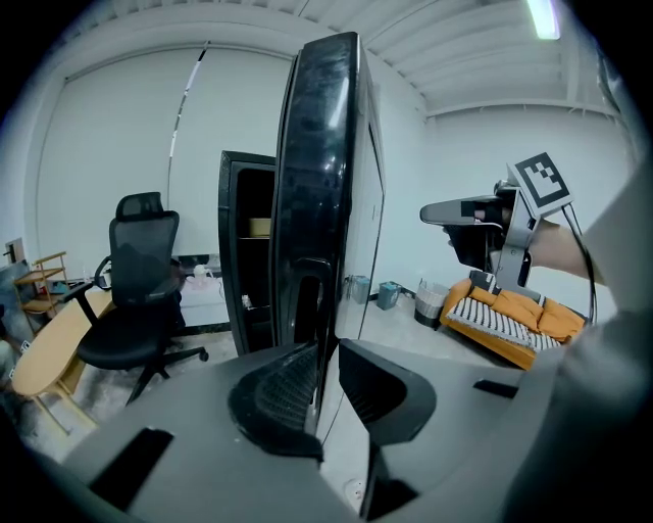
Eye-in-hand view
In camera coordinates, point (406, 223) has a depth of 1.8 m.
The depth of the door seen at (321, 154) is 0.1 m.
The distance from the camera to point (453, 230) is 0.2 m.
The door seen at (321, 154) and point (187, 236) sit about 1.4 m from each other.
